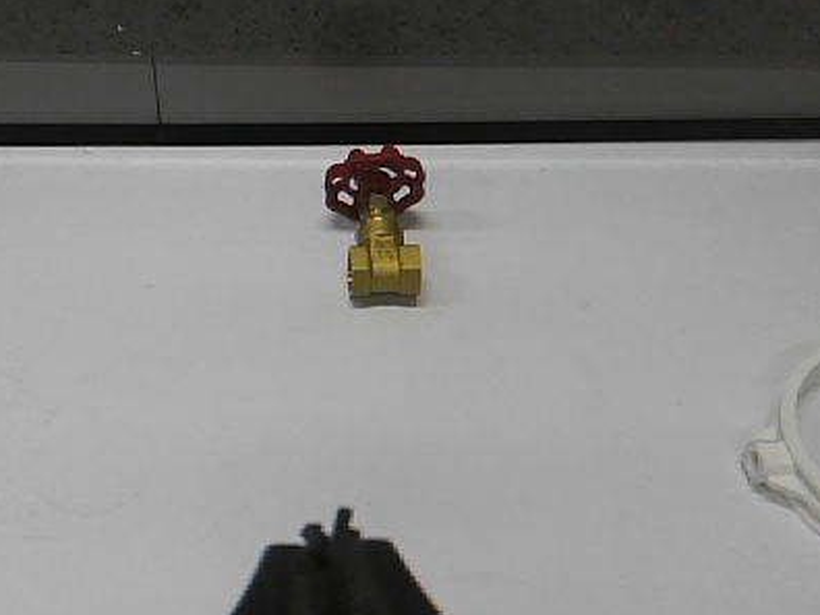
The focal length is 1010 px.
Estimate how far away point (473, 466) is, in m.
0.427
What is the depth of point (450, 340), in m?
0.478
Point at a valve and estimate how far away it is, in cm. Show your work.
Position in the image: (369, 185)
Endpoints: (374, 152), (374, 295)
Size in pixels = 295 - 152 = 143 px
True size: about 7.2 cm
Distance from the camera = focal length * true size / size in pixels = 1010 * 7.2 / 143 = 50.9 cm
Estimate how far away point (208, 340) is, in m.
0.474
